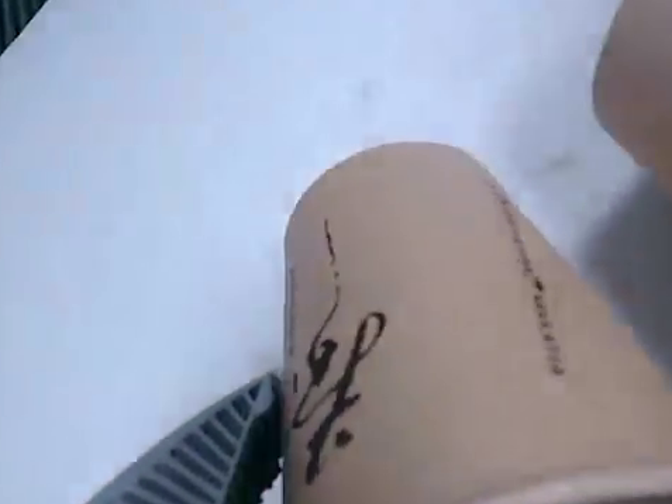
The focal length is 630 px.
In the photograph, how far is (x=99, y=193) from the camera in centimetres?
27.1

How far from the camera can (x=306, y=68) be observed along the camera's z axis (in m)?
0.218

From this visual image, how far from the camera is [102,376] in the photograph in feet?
0.802

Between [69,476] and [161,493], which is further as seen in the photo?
[69,476]

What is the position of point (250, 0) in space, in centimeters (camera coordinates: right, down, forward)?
(-3.2, -9.3, 24.1)

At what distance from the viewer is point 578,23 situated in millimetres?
168

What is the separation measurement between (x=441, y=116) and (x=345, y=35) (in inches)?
1.94

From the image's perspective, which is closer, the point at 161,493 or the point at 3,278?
the point at 161,493

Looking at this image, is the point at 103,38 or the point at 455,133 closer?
the point at 455,133

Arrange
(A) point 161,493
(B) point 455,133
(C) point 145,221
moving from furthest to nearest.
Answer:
(C) point 145,221
(B) point 455,133
(A) point 161,493

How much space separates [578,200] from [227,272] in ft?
0.381

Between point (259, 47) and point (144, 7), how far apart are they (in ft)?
0.261

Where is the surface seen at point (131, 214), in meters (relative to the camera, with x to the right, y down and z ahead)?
(-0.082, -0.015, 0.255)

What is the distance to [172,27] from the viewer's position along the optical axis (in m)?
0.266

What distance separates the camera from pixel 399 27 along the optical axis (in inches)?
7.85

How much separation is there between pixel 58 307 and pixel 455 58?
0.192 m

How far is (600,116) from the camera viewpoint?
12.4 centimetres

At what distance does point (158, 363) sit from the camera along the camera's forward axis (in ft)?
0.752

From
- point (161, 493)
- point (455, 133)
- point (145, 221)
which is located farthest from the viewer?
point (145, 221)

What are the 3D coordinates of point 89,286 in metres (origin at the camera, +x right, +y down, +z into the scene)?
(-0.102, 0.014, 0.261)

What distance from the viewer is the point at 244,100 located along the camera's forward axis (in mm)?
232

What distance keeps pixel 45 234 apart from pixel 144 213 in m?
0.067

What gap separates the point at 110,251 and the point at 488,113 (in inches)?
6.34
